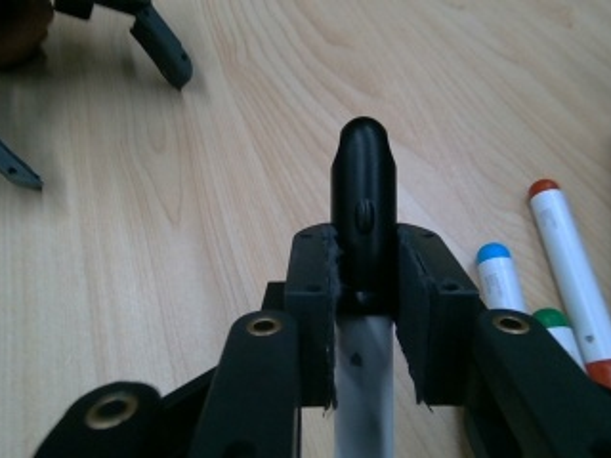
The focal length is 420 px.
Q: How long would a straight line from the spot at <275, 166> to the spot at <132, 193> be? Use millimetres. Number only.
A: 72
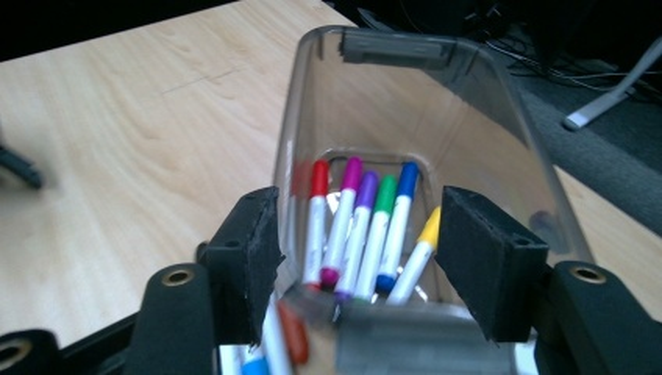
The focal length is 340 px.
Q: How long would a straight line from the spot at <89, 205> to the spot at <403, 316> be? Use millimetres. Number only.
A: 299
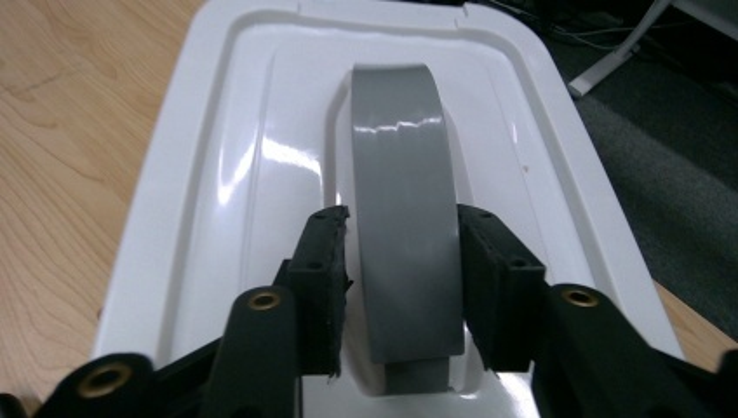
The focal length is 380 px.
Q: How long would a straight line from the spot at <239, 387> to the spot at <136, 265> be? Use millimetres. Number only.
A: 115
